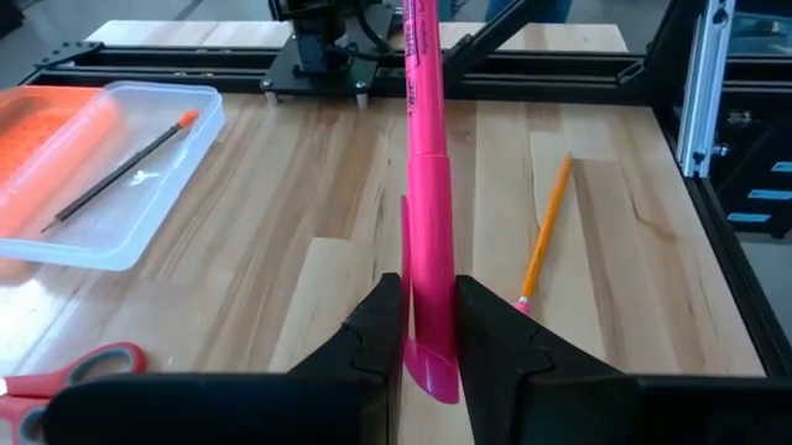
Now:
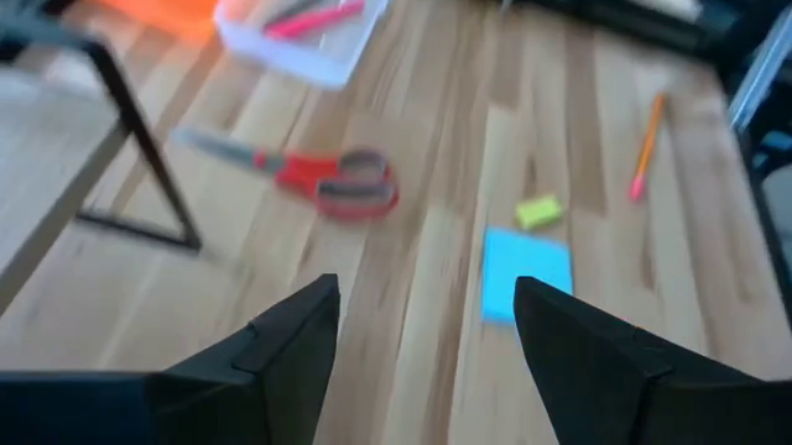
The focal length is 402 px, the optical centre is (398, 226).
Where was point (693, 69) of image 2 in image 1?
[618, 114]
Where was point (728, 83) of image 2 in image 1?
[671, 121]
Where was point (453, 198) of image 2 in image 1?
hidden
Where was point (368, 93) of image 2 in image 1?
[157, 262]
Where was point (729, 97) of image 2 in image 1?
[673, 139]
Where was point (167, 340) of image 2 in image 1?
out of view
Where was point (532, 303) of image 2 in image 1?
on the gripper
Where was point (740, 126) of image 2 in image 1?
[696, 174]
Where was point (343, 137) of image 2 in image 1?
[105, 331]
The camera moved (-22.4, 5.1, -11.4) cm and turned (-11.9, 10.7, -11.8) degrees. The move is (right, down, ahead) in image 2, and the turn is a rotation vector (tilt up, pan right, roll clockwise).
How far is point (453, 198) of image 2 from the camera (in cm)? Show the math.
In image 1: hidden, so can't triangulate
Depth: about 36.2 cm
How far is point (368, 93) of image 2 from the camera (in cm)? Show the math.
In image 1: (157, 262)
Lens distortion: small
Corrected for the turn = (157, 262) rotated by (11.9, -10.7, 11.8) degrees = (42, 110)
Shift in x = 42 - 368 = -326 px
Pixels from centre = 42 - 398 = -356 px
Depth = (focal length * move right - pixels from centre * move ahead) / shift = (402 * (-22.4) - (-356) * (-11.4)) / (-326) = (-9004.8 - 4058.4) / (-326) = -13063.2 / (-326) = 40.1 cm
